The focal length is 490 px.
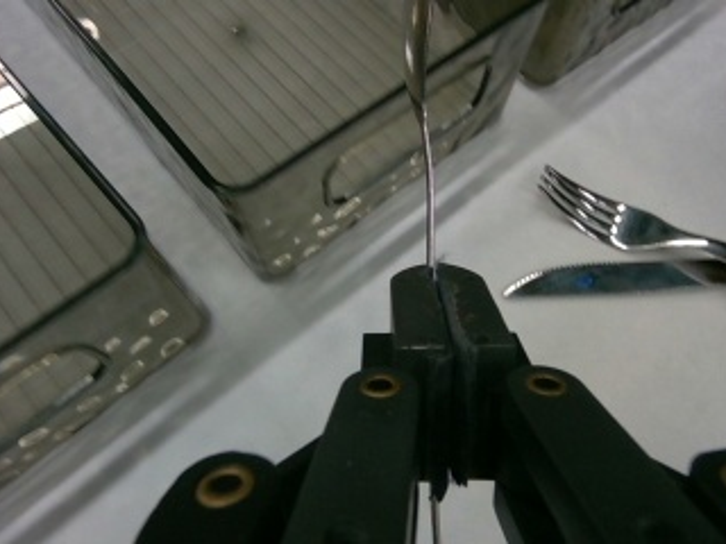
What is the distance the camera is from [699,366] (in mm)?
202

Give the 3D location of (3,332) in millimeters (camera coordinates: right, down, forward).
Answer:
(-144, 24, 206)

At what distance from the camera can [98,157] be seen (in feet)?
0.781

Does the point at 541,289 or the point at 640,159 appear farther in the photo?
the point at 640,159

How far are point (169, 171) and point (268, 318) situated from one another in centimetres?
8.4

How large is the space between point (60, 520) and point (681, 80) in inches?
14.04

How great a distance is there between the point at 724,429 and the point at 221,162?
24.9cm

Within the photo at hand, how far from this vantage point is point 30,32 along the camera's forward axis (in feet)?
0.872

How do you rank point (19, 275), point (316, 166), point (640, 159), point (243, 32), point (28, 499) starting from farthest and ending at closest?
point (243, 32) → point (640, 159) → point (19, 275) → point (28, 499) → point (316, 166)

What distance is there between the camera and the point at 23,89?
0.233 m

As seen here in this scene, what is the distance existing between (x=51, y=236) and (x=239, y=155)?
8.8 centimetres

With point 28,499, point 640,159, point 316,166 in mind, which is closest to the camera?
point 316,166

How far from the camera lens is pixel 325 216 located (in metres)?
0.194

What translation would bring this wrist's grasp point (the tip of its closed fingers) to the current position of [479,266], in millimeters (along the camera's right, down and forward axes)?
(36, -10, 107)

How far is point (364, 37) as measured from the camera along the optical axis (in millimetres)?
268

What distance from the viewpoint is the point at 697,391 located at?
198 millimetres

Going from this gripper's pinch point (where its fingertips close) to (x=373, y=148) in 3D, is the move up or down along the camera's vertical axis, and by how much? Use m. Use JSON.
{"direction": "up", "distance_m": 0.056}

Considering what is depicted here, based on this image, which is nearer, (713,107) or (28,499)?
(28,499)

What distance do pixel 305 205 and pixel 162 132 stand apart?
0.163 feet

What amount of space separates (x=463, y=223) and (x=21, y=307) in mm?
192

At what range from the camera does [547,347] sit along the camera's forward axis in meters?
0.205

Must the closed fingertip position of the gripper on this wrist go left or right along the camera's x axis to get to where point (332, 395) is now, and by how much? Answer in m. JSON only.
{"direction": "left", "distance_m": 0.028}

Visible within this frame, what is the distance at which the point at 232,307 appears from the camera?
21.2cm

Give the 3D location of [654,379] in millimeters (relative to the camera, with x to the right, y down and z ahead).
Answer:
(123, 46, 200)

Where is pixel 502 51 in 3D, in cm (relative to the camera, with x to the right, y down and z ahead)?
(5.4, -8.6, 18.7)

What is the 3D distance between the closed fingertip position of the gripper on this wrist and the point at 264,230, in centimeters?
8.0

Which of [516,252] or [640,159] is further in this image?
[640,159]
